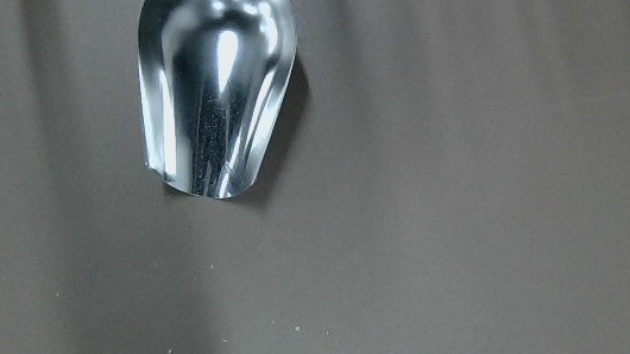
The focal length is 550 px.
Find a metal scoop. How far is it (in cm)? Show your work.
Position in the image: (216, 87)
Edge pixels: (138, 54), (295, 54)
Size in pixels = 295 - 138 = 157 px
True size ≈ 9.5 cm
Distance = focal length × true size / size in pixels = 550 × 9.5 / 157 = 33.3 cm
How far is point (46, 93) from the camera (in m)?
0.365
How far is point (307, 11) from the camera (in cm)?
37.1
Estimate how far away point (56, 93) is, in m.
0.365
